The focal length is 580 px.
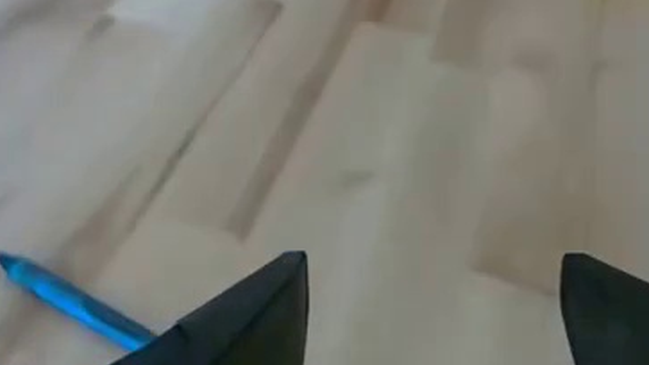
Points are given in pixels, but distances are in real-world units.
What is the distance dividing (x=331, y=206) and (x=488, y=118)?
93 millimetres

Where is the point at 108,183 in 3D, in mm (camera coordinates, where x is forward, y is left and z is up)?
(250, 89, 0)

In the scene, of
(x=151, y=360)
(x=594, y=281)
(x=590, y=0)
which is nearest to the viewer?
(x=151, y=360)

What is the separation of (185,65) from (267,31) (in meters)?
0.049

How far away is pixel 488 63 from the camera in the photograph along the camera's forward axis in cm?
30.2

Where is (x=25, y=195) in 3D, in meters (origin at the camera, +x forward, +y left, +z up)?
(0.245, 0.119, -0.005)

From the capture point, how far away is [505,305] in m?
0.211

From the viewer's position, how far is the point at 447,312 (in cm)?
21.0

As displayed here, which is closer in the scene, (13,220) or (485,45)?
(13,220)

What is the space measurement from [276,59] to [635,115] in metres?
0.186

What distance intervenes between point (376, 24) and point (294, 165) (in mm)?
114

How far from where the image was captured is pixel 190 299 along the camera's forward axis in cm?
21.5

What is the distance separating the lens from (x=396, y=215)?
238 mm

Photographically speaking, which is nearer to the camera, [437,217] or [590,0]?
[437,217]

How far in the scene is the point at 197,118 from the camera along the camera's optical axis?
274mm

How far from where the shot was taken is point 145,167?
0.255 meters

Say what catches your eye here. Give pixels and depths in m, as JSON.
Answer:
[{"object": "blue crayon", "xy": [75, 305], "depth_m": 0.207}]

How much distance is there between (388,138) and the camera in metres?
0.266
